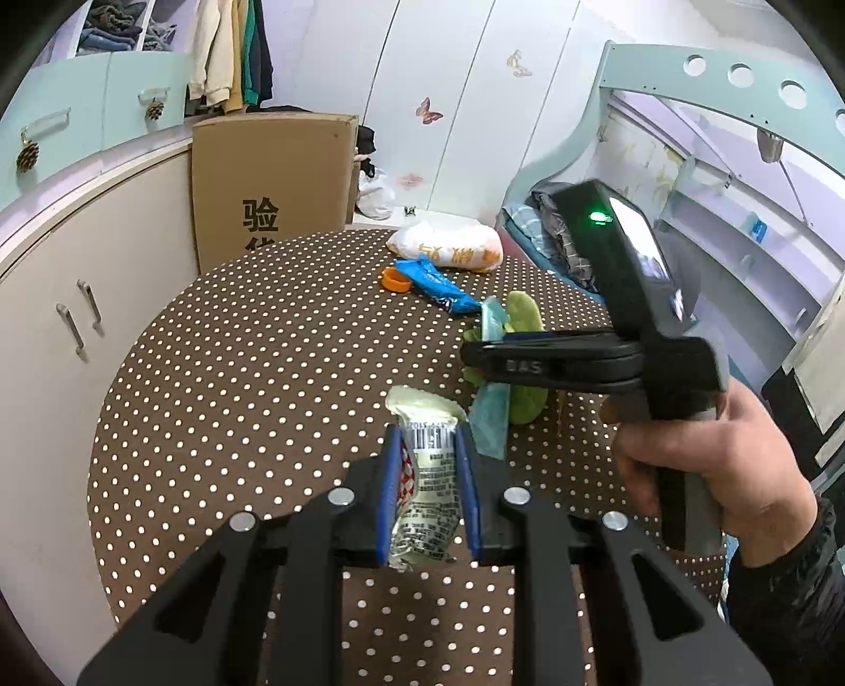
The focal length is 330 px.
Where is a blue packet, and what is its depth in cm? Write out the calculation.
Position in the image: (421, 270)
Edge pixels: (407, 259), (469, 314)
Span in pixels = √((469 − 407)² + (314 − 259)²) = 83 px
Real span ≈ 8.3 cm
Depth = focal length × real span ÷ span in pixels = 330 × 8.3 ÷ 83 = 33.0 cm
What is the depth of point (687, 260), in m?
1.148
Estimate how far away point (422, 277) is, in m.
0.307
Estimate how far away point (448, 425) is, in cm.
11.8
